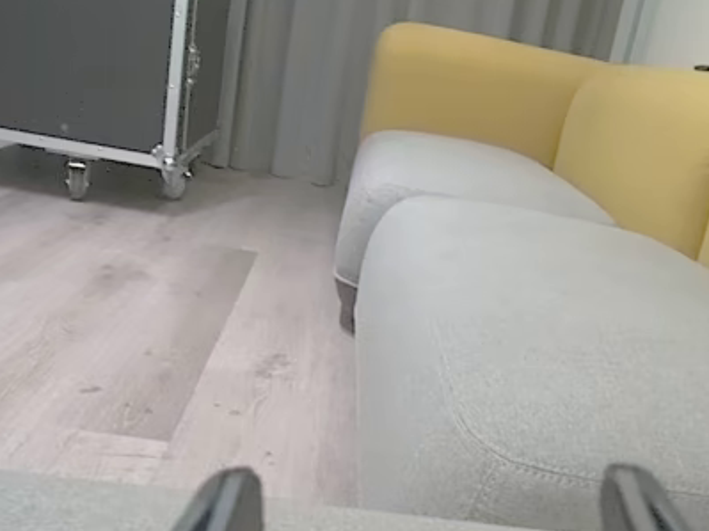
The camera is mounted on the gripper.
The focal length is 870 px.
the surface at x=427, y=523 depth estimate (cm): 41.6
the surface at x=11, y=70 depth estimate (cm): 251.9
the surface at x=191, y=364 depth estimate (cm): 154.8
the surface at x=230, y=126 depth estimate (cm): 365.7
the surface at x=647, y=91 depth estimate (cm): 209.8
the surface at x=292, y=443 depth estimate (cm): 130.2
